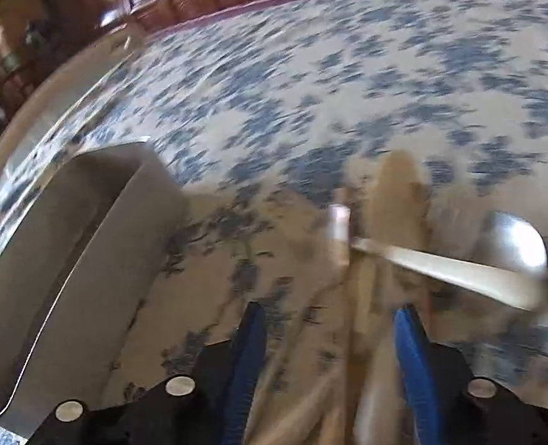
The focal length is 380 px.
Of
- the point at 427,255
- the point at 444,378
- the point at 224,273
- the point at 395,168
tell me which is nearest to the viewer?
the point at 444,378

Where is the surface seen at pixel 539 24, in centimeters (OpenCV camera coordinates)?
(27.6, -21.7, 29.5)

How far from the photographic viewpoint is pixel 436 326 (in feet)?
0.495

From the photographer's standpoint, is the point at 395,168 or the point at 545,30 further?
the point at 545,30

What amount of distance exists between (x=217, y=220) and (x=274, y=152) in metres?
0.070

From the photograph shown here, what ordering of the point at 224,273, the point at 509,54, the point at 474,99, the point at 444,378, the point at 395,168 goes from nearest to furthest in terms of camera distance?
1. the point at 444,378
2. the point at 395,168
3. the point at 224,273
4. the point at 474,99
5. the point at 509,54

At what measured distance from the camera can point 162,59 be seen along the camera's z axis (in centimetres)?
60.6

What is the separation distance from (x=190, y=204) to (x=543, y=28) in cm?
39.0

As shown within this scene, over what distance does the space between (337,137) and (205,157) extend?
4.44 inches

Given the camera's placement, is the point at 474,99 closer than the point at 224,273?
No

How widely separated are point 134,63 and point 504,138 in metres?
0.680

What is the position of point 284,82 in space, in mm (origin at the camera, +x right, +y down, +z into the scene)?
(7, -138, 360)

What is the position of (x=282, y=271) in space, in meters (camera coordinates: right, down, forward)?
(0.005, 0.026, 0.204)

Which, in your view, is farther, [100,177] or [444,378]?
[100,177]

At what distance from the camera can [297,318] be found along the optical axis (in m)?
0.181

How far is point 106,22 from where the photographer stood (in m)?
1.573

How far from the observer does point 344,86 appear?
31.6cm

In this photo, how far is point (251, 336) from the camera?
0.343 feet

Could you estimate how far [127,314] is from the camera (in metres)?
0.217

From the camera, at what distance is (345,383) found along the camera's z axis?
0.478 ft

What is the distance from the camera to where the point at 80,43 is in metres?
1.731

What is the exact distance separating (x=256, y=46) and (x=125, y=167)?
0.278 metres

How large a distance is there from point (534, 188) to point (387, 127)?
11.3 cm
